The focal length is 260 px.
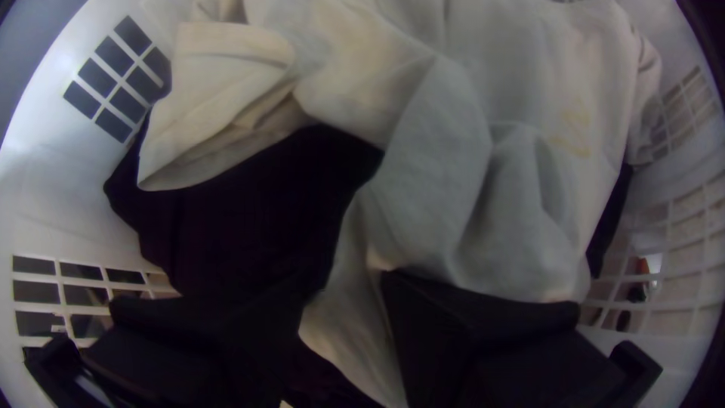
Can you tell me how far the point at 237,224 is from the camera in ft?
0.513

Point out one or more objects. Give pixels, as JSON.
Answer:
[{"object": "bunched pale-grey t-shirt", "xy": [452, 173]}]

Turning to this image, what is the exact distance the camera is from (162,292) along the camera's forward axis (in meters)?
0.162

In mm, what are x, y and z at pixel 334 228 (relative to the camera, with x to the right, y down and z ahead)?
(-5, 11, 145)

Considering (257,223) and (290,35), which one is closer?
(290,35)

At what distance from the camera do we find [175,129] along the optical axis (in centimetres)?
11.9

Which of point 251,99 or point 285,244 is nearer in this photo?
point 251,99

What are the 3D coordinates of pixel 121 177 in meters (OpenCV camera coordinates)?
(-0.175, -0.025, 0.149)

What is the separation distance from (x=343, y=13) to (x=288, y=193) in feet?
0.375

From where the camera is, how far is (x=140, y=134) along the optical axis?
15.7 cm

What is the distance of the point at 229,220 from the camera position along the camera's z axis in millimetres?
157

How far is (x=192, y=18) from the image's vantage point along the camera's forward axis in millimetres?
104

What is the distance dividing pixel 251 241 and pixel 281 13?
0.138m

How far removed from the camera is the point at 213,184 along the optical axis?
157mm

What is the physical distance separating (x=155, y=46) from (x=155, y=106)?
0.233 ft

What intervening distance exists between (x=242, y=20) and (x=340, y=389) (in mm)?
235

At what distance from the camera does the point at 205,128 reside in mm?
116
